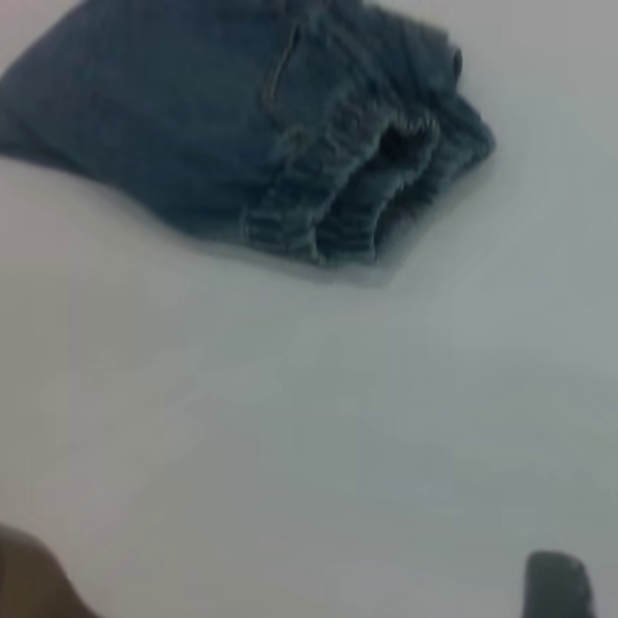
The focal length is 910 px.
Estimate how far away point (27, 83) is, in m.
0.559
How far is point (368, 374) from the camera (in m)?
0.480
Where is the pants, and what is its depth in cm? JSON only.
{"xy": [226, 121], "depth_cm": 53.7}
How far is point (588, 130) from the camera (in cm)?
57.8
